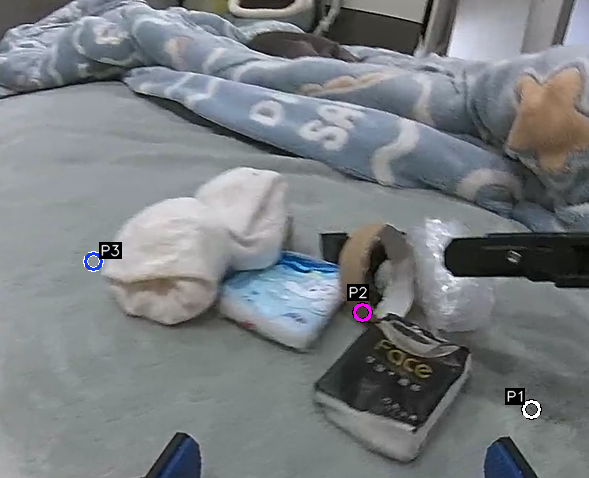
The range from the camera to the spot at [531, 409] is 19.0 cm.
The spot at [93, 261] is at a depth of 27.3 cm.
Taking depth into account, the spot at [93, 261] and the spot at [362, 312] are 18.4 cm apart.
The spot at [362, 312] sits 23.5 cm from the camera.
